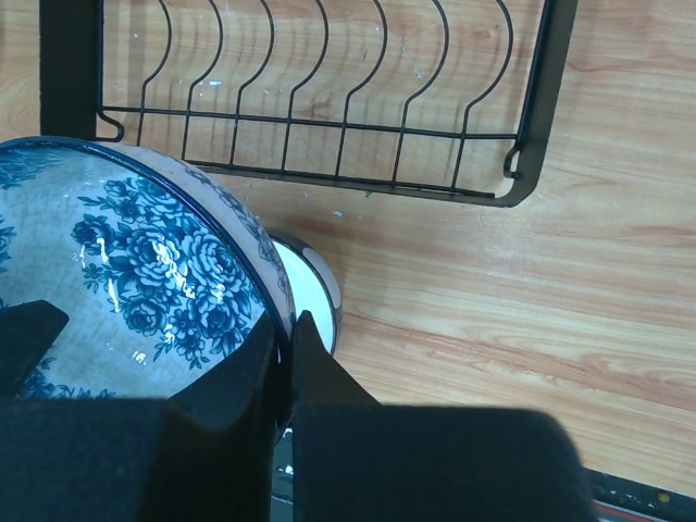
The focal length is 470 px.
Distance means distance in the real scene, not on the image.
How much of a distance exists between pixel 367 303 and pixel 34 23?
1.078 ft

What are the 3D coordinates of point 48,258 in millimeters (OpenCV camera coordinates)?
(-109, -1, 160)

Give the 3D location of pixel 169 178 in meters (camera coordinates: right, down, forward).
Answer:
(-0.045, -0.021, 0.114)

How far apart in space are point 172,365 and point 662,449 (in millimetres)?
316

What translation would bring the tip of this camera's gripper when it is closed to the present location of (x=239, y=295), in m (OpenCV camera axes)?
(-0.021, -0.006, 0.020)

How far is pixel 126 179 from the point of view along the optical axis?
0.149 m

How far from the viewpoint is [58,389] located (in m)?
0.163

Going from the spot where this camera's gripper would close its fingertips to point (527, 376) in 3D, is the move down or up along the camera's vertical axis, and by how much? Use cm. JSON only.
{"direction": "down", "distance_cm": 5.9}

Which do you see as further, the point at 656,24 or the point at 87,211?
the point at 656,24

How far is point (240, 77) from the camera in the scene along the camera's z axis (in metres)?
0.309

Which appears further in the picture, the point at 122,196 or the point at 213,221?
the point at 122,196

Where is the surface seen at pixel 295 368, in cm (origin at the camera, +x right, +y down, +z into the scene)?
(-1.1, 2.2, 9.5)

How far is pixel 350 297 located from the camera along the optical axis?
1.095ft

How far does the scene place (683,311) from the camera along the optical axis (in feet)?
0.987

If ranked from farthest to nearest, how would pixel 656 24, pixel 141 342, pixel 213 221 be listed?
1. pixel 656 24
2. pixel 141 342
3. pixel 213 221

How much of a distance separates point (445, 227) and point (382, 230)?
4.1 centimetres

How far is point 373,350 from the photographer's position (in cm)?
33.9

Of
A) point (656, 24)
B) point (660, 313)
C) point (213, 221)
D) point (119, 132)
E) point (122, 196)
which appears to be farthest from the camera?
point (119, 132)

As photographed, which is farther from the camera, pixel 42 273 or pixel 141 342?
pixel 141 342

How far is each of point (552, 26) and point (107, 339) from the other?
10.31 inches

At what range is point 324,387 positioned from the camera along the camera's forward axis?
8.4 centimetres

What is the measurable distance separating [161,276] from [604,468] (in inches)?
12.45

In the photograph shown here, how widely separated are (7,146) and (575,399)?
339mm

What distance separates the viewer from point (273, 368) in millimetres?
94

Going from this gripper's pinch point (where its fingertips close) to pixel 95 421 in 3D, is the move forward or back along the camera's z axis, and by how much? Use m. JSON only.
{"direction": "back", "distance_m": 0.116}

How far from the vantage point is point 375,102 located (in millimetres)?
299

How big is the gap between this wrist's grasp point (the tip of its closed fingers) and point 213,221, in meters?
0.047
